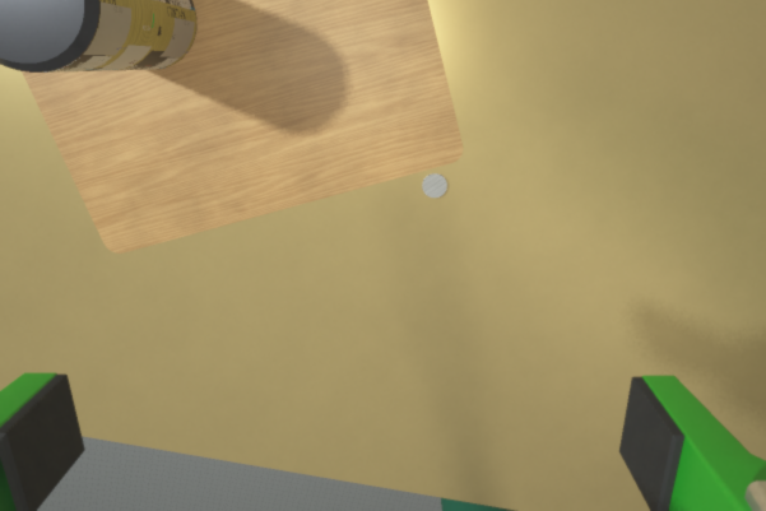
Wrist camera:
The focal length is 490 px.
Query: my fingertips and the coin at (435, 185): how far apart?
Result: The coin at (435, 185) is located 273 mm from the end effector's fingertips.
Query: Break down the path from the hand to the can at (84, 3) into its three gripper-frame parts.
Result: In the end effector's own frame, reaching the can at (84, 3) takes a move of 126 mm to the left, 87 mm up and 147 mm forward.
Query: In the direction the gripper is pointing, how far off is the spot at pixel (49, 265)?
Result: The fingertips would draw even with the spot at pixel (49, 265) after a forward move of 260 mm.
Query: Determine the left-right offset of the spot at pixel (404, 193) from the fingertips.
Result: Seen from the wrist camera, the spot at pixel (404, 193) is offset from the fingertips by 10 mm to the right.
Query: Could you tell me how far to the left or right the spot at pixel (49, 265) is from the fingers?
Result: The horizontal offset in the image from the tool tip to the spot at pixel (49, 265) is 258 mm to the left.
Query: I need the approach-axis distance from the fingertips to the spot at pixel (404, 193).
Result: The spot at pixel (404, 193) lies ahead of the gripper tips, along the gripper axis, by 270 mm.
